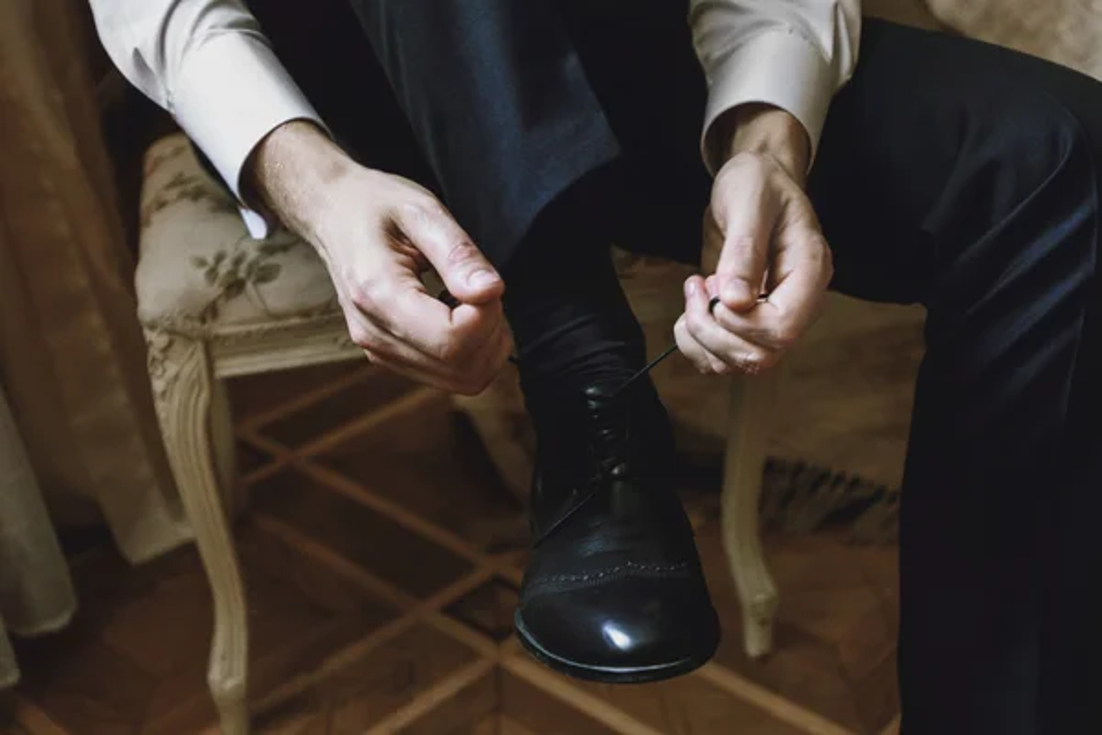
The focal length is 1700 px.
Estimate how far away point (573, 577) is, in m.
0.922
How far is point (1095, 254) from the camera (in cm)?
90.6
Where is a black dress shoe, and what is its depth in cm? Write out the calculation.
Location: (614, 546)
Endpoints: (599, 388), (625, 682)
Span in the image = √((625 − 599)² + (682 − 388)²) = 295 px
Actual span ≈ 16.1 cm
Depth = focal length × actual span / span in the image = 1700 × 16.1 / 295 = 92.8 cm
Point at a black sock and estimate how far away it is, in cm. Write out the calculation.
Location: (572, 300)
Endpoints: (568, 399), (575, 186)
Span in the image = √((575 − 568)² + (399 − 186)²) = 213 px
Actual span ≈ 11.8 cm
Depth = focal length × actual span / span in the image = 1700 × 11.8 / 213 = 94.2 cm
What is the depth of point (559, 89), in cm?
90.0
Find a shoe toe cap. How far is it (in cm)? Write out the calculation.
Location: (623, 629)
Endpoints: (520, 631), (719, 627)
Span in the image = √((719 − 520)² + (631 − 627)²) = 199 px
Actual span ≈ 10.6 cm
Depth = focal length × actual span / span in the image = 1700 × 10.6 / 199 = 90.6 cm
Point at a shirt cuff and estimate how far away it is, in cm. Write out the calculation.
Location: (236, 107)
Endpoints: (228, 33), (252, 236)
Span in the image = √((252 − 228)² + (236 − 33)²) = 204 px
Actual span ≈ 11.7 cm
Depth = focal length × actual span / span in the image = 1700 × 11.7 / 204 = 97.5 cm
